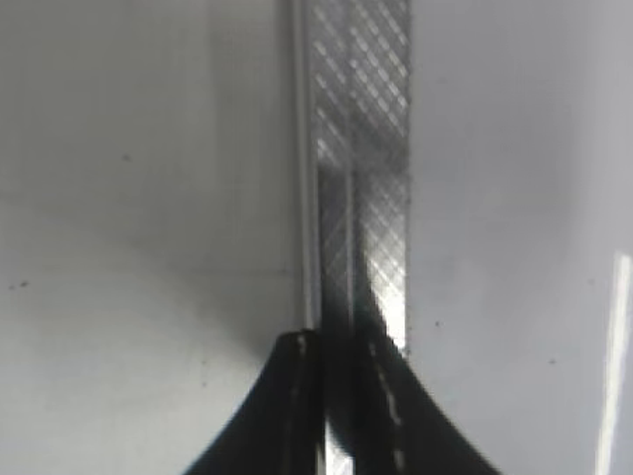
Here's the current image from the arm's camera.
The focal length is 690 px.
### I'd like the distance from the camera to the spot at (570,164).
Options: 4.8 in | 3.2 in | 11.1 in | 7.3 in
4.8 in

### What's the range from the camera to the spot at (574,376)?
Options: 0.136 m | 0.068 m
0.136 m

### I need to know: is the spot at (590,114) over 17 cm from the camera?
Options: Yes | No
No

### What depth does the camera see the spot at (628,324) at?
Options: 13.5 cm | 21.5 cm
13.5 cm

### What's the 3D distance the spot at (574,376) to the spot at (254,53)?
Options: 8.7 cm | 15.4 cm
8.7 cm

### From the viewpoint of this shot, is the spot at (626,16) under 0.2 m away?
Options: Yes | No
Yes

